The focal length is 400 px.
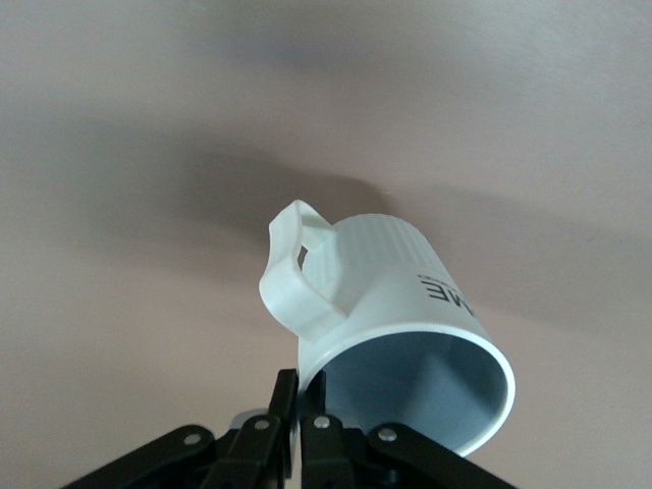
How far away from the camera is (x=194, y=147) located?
0.272 m

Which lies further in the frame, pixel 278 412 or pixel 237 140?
pixel 237 140

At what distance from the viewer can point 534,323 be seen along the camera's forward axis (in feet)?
0.971

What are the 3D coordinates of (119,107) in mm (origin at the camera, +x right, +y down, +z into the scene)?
(-142, -94, 266)

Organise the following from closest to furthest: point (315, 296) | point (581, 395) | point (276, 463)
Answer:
point (276, 463), point (315, 296), point (581, 395)

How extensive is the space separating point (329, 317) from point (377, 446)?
5.0 centimetres

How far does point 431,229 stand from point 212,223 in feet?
0.533

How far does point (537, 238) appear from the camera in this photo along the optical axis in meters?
0.261

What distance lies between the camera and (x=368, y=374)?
0.668 feet

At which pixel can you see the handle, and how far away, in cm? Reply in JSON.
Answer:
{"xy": [296, 269], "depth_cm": 15.0}

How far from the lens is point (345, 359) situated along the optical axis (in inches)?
8.14

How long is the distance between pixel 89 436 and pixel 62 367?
0.428 ft

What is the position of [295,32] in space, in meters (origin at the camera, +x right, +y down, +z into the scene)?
(-0.019, -0.122, 0.223)

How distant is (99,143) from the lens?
283 millimetres

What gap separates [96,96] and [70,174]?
72 mm

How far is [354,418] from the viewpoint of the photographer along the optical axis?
0.175m

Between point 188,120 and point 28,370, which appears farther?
point 28,370

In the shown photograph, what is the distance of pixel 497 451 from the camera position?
14.96 inches
